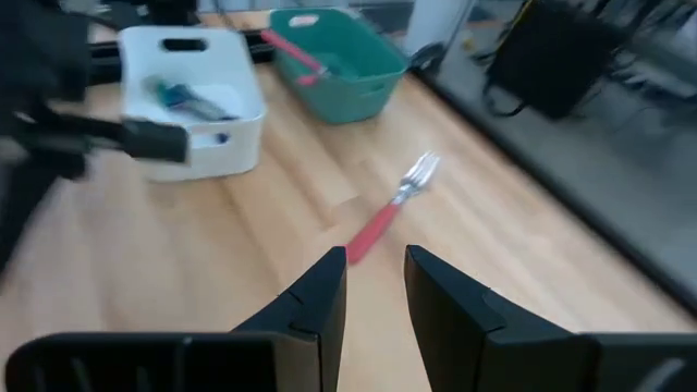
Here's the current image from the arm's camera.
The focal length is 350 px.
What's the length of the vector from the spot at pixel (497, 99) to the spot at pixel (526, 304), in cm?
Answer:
About 232.4 cm apart.
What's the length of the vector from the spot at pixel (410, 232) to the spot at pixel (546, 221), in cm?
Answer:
About 19.6 cm apart.
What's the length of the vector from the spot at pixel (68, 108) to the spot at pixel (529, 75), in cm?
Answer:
About 259.6 cm apart.
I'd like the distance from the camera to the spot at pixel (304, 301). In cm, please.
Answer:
Around 6.9 cm.
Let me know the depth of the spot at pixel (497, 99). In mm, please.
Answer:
2391 mm, roughly.
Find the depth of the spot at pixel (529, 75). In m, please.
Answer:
Maybe 2.274 m.
